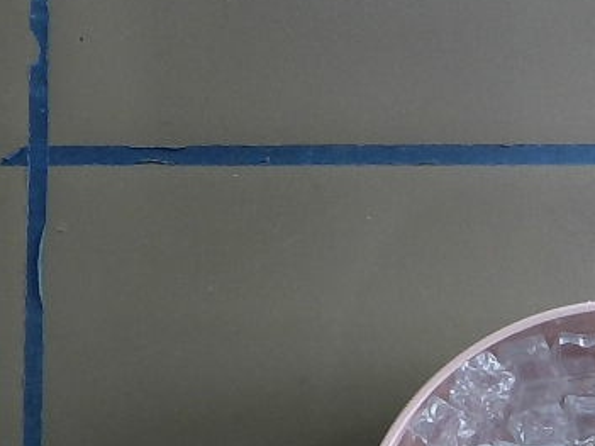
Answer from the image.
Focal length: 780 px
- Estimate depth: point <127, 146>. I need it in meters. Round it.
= 0.40
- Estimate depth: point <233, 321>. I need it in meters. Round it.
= 0.39
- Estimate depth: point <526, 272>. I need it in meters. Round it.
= 0.37
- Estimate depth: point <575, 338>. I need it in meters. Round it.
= 0.32
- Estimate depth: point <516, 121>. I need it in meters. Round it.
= 0.38
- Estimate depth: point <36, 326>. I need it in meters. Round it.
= 0.40
